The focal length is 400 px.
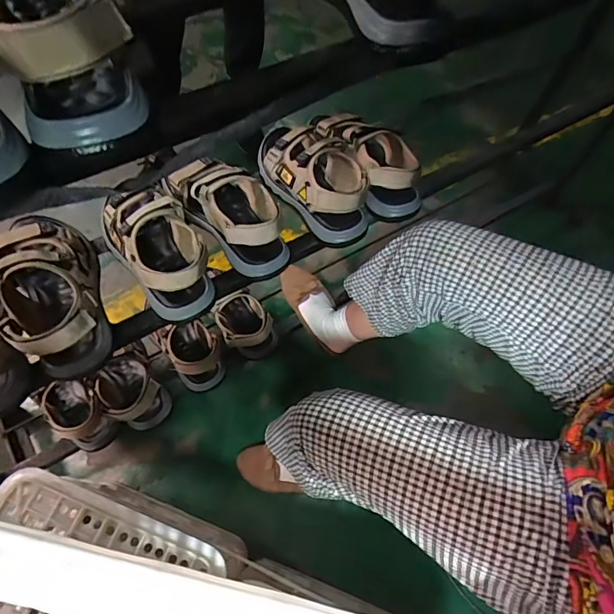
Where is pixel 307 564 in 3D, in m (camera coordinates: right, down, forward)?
(0.001, 0.492, 0.770)

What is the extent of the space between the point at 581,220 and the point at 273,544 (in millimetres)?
1331

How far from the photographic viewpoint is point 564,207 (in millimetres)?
1265

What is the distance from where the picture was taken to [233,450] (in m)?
0.91

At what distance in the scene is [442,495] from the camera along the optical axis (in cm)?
38.2

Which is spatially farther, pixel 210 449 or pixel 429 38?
pixel 210 449

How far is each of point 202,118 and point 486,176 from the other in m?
0.98

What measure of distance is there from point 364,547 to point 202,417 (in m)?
0.41

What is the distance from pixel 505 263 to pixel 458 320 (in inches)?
3.81

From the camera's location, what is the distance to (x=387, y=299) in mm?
611

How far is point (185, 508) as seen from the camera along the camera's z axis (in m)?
0.83

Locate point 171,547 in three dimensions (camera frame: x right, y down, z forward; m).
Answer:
(-0.183, 0.327, 0.548)

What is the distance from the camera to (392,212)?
0.69 m

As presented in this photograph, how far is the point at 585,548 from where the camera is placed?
13.46 inches

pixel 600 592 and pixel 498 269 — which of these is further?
pixel 498 269

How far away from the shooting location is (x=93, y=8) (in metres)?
0.28

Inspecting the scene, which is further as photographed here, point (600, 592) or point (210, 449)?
point (210, 449)

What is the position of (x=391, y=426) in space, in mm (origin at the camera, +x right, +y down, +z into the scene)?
(89, 125, 423)

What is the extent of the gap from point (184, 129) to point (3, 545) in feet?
1.10

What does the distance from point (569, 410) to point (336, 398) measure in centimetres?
28.9

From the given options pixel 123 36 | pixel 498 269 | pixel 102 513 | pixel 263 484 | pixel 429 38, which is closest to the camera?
pixel 123 36

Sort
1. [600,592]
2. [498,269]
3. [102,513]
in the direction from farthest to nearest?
[102,513] → [498,269] → [600,592]

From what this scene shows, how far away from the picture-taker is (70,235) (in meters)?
0.59
